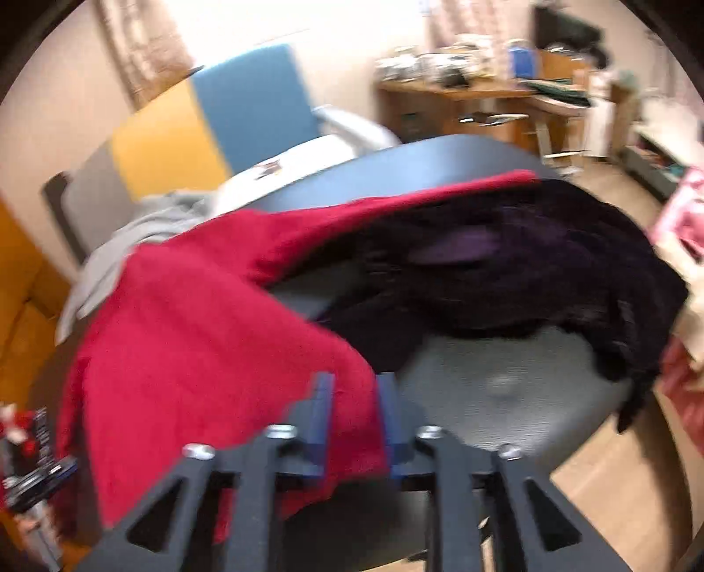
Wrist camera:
Q1. From this vantage point, how far off is the grey garment at [132, 238], in inches? Round it. Use a full sentence. It may not be in the frame, in which case answer 'NOT_FOUND'.
A1. The estimated depth of the grey garment at [132, 238] from the camera is 25 inches.

Q2. How far does the surface at [481, 129] lie from the point of view of this shot, in inches? Round it. Use a full sentence.
A2. The camera is separated from the surface at [481, 129] by 31 inches.

Q3. Which lies at the greater depth: the table at [506, 379] or the surface at [434, 325]? Use a full sentence. It may not be in the frame, in which case answer 'NOT_FOUND'.
A3. Of the pair the table at [506, 379] and the surface at [434, 325], the one farther out is the surface at [434, 325].

Q4. Depth reading at the cluttered wooden desk, in inches? Round it. Use a full sentence. It may not be in the frame, in which case answer 'NOT_FOUND'.
A4. Seen from the camera, the cluttered wooden desk lies at a depth of 26 inches.

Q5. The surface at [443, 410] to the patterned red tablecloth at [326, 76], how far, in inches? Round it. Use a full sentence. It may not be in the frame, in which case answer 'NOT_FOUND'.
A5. NOT_FOUND

Q6. The surface at [159, 144] and the surface at [302, 448]: which of them is farther from the lens? Use a full sentence.
A6. Of the surface at [159, 144] and the surface at [302, 448], the one farther from the camera is the surface at [159, 144].

